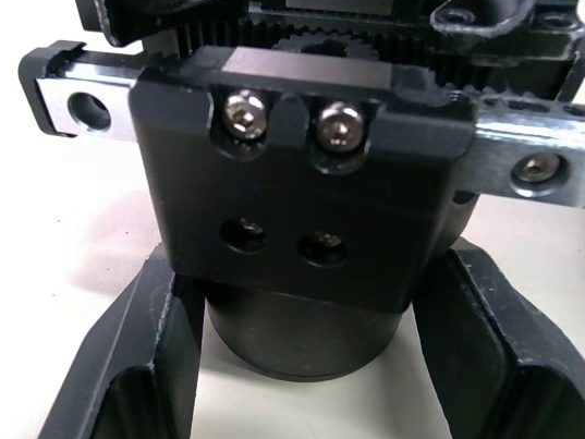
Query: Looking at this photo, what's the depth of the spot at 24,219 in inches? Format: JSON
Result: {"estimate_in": 4.6}
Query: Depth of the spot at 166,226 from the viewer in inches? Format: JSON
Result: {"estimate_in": 2.5}
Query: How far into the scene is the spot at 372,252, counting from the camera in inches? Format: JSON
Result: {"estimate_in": 2.4}
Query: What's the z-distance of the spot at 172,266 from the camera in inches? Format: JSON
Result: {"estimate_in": 2.7}
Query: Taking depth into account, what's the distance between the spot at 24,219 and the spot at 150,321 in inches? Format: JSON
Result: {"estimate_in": 3.1}
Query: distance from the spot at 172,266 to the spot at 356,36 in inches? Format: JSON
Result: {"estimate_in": 1.9}
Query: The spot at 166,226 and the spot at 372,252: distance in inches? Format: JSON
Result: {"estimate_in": 1.2}
